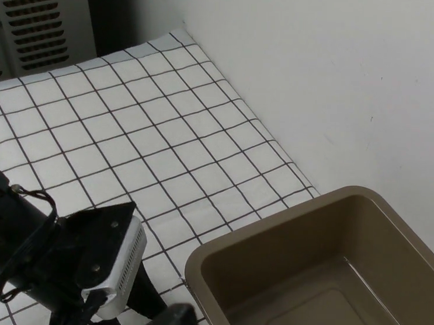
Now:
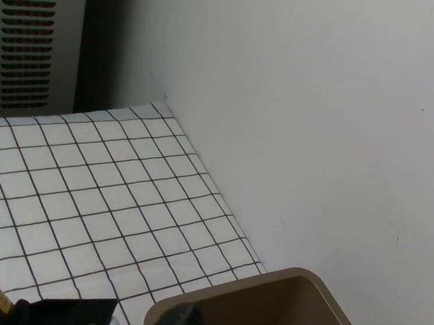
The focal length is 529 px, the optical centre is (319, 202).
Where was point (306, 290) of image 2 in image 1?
[365, 209]
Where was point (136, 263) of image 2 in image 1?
[177, 208]
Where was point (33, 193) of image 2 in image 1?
[58, 151]
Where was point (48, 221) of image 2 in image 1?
[78, 178]
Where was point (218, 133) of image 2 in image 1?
[242, 50]
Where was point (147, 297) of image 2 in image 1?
[194, 242]
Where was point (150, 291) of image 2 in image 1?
[196, 236]
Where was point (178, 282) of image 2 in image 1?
[225, 221]
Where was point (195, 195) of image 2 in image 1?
[231, 125]
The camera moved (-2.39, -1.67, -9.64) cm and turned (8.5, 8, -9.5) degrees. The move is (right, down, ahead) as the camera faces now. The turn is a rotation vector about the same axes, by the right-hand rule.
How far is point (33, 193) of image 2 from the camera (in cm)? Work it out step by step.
In image 1: (58, 151)
Lens distortion: small
With the camera's turn undone = (58, 151) rotated by (-8.5, -8, 9.5) degrees = (-31, 177)
Shift in x = -31 − 33 = -64 px
Pixels from centre = -31 − 319 = -350 px
Depth = (focal length × move right − pixels from centre × move ahead) / shift = (529 × (-2.39) − (-350) × (-9.64)) / (-64) = (-1264.31 − 3374) / (-64) = -4638.31 / (-64) = 72.5 cm
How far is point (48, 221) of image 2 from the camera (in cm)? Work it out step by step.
In image 1: (78, 178)
Lens distortion: small
With the camera's turn undone = (78, 178) rotated by (-8.5, -8, 9.5) degrees = (-16, 209)
Shift in x = -16 − 48 = -64 px
Pixels from centre = -16 − 319 = -335 px
Depth = (focal length × move right − pixels from centre × move ahead) / shift = (529 × (-2.39) − (-335) × (-9.64)) / (-64) = (-1264.31 − 3229.4) / (-64) = -4493.71 / (-64) = 70.2 cm
